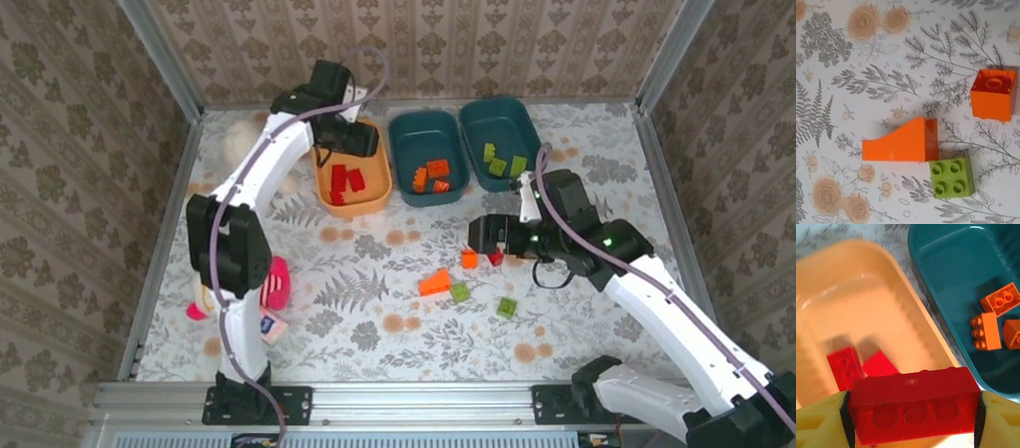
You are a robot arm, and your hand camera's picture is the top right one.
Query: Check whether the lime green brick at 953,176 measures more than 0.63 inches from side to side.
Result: yes
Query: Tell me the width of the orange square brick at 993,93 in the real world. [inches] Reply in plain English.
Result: The estimated width of the orange square brick at 993,93 is 1.3 inches.
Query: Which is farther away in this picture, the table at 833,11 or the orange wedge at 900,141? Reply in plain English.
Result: Between the table at 833,11 and the orange wedge at 900,141, the object deeper in the scene is the table.
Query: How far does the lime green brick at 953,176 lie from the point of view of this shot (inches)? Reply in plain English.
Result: The depth of the lime green brick at 953,176 is 10.6 inches.
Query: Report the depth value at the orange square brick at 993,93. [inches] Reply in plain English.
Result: The orange square brick at 993,93 appears at a camera distance of 9.9 inches.
